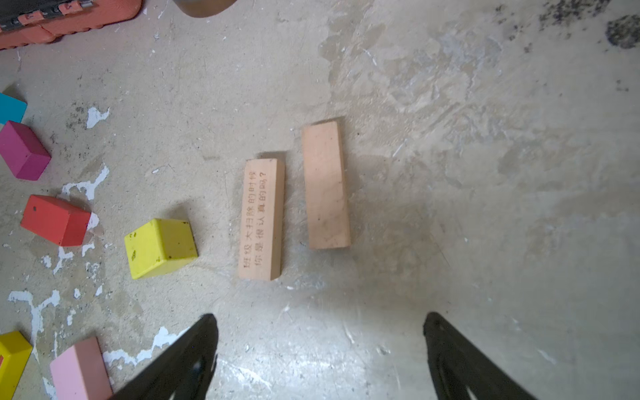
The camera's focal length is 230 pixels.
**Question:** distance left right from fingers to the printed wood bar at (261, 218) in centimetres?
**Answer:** 3.6 to the left

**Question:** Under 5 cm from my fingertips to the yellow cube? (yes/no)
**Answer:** no

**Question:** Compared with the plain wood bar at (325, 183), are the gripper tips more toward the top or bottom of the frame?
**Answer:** bottom

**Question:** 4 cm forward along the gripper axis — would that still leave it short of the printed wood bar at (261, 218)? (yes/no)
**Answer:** yes

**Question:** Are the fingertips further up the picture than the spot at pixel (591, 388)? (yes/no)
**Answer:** yes

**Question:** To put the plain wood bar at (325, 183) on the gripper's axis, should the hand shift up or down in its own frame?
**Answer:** up

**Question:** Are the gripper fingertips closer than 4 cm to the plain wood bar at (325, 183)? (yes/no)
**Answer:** no

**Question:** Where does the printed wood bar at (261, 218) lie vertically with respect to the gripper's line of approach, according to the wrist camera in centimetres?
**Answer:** 1.0 up

